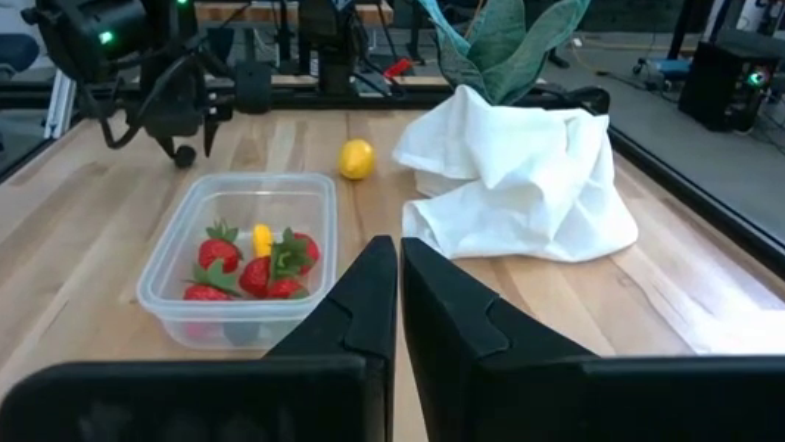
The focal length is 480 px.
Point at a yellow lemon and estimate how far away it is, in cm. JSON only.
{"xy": [357, 156], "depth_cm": 51.1}
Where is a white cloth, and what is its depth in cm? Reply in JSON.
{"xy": [514, 164], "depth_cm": 41.1}
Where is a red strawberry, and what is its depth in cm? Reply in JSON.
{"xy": [255, 277], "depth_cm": 32.8}
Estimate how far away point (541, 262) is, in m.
0.400
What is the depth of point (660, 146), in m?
2.682
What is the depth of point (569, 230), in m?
0.400
